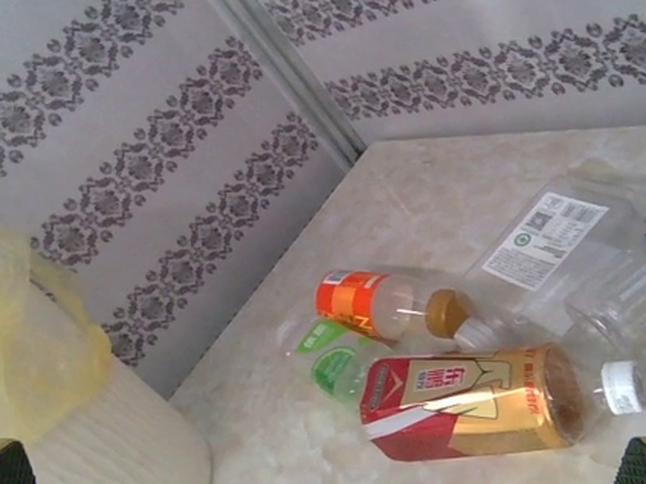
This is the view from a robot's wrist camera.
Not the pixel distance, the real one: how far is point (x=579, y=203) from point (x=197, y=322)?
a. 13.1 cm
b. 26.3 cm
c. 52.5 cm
c. 52.5 cm
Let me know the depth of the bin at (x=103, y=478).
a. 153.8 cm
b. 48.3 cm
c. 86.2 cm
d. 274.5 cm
b. 48.3 cm
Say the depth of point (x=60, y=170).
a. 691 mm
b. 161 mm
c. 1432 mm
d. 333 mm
a. 691 mm
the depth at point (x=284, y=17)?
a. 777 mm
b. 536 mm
a. 777 mm
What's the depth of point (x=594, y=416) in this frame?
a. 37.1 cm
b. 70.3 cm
a. 37.1 cm
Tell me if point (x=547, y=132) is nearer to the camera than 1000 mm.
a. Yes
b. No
a. Yes
